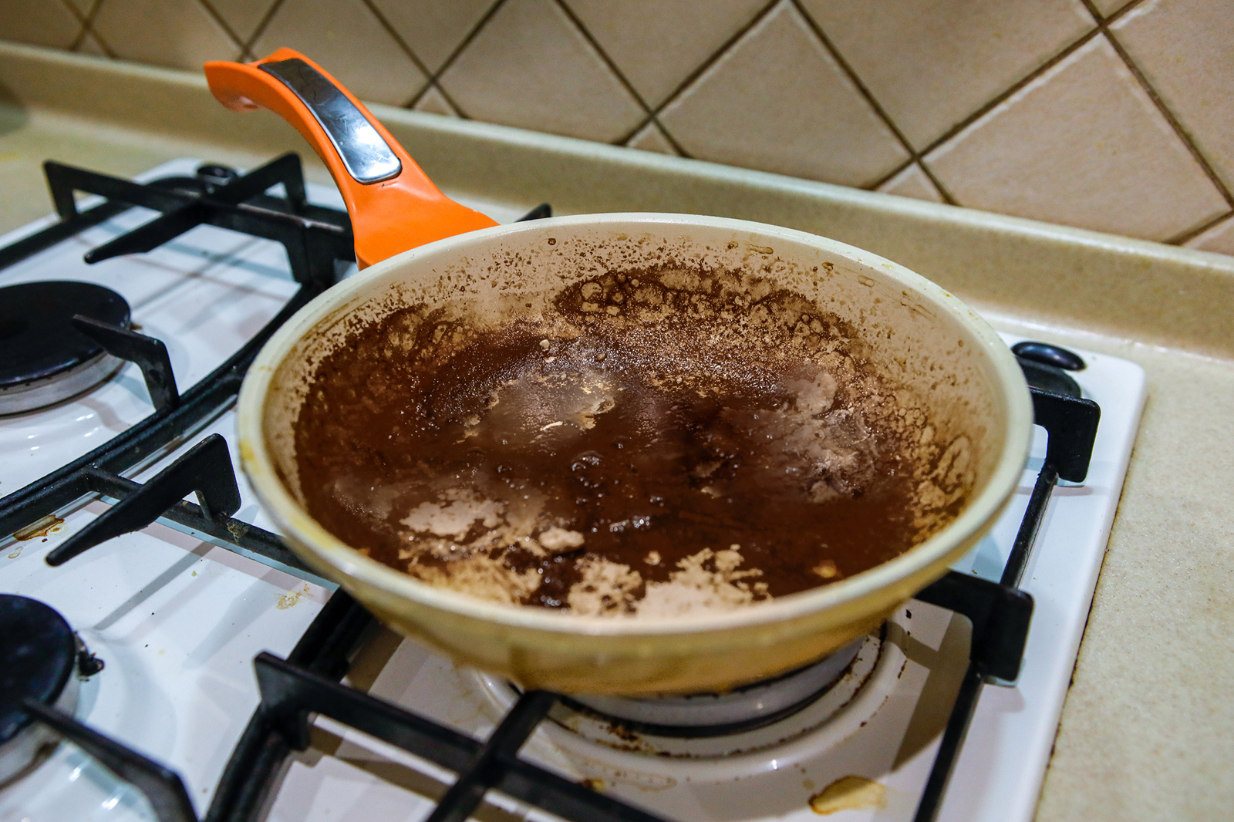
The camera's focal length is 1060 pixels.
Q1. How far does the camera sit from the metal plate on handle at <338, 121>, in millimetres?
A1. About 479 millimetres.

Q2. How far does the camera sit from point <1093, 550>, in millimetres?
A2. About 398 millimetres.

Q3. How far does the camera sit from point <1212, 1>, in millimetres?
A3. About 450 millimetres.

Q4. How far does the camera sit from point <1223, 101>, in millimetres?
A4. About 469 millimetres.

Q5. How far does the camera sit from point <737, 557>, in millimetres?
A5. About 364 millimetres.

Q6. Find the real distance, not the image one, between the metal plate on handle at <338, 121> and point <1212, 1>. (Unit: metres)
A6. It's about 0.384 metres.

